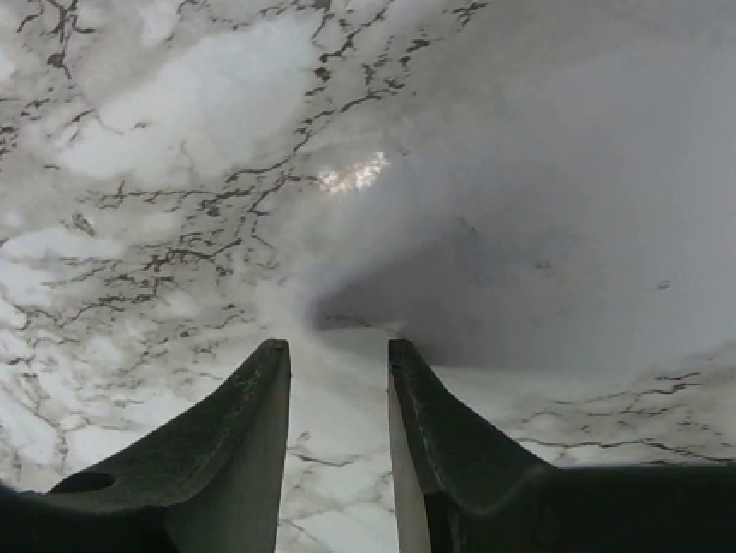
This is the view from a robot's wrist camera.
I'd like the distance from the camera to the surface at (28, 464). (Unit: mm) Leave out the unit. 267
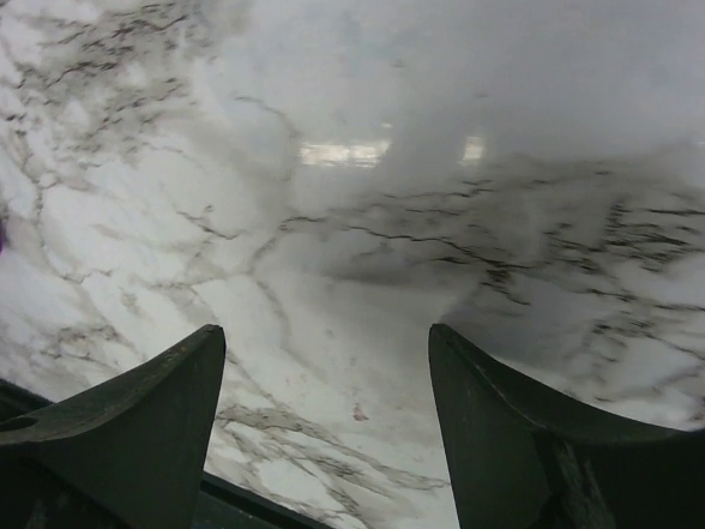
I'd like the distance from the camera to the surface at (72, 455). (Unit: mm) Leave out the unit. 63
